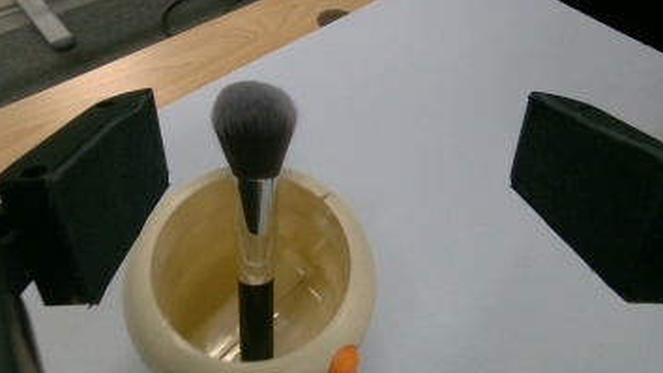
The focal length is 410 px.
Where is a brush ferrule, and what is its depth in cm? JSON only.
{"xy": [257, 218], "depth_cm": 16.5}
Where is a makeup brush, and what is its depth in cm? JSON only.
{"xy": [253, 113], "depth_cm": 15.6}
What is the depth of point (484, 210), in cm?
31.0
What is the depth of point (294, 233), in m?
0.210
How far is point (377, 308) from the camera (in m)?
0.253
